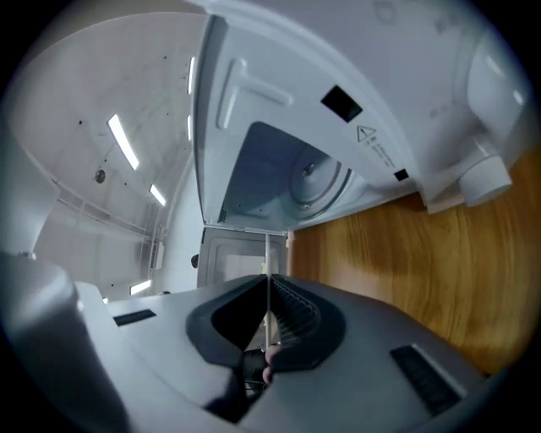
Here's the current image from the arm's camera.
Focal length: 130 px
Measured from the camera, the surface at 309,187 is 28 centimeters away.
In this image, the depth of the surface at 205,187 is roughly 13 centimeters.
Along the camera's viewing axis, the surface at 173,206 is 427 centimeters out.
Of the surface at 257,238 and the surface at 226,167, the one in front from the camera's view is the surface at 226,167.
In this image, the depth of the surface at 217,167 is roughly 10 centimeters.
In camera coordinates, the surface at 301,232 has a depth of 35 centimeters.
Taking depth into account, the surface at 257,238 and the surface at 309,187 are 19 centimeters apart.
